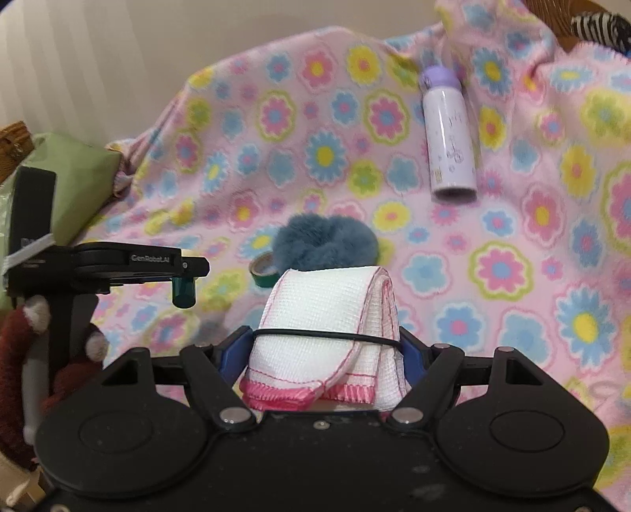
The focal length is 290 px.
Is the lilac bottle at (447, 133) out past 10 centimetres from the camera? (Y/N)
Y
What's the range from the camera to pixel (480, 76), in centimetres?
29.9 centimetres, roughly.
Of the fluffy blue scrunchie at (325, 242) and the teal handle at (184, 294), which sits deeper in the scene?
The fluffy blue scrunchie, I'd say.
please estimate depth for the folded white cloth at (327, 299)
I need it in centimetres.
Close to 12.4 centimetres.
Which sits in front relative to the camera, the green tape roll at (264, 270) or pixel (158, 242)?
The closer one is the green tape roll at (264, 270).
